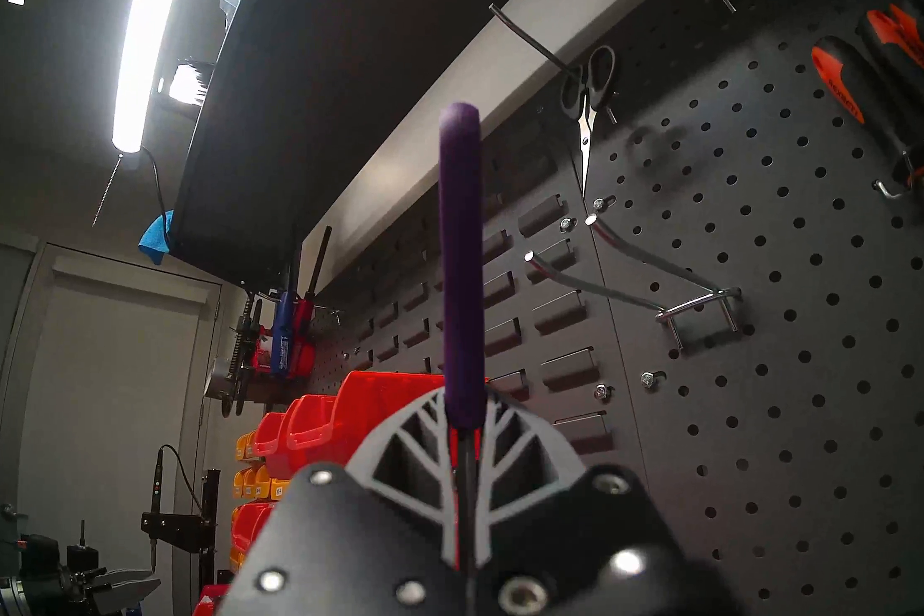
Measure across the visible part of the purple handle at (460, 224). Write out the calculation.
True size ≈ 8.6 cm
Edges: (458, 102), (464, 431)
Apparent size = √((464 − 458)² + (431 − 102)²) = 329 px
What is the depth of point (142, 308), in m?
2.14
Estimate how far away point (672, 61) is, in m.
0.31
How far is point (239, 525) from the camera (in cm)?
44.4
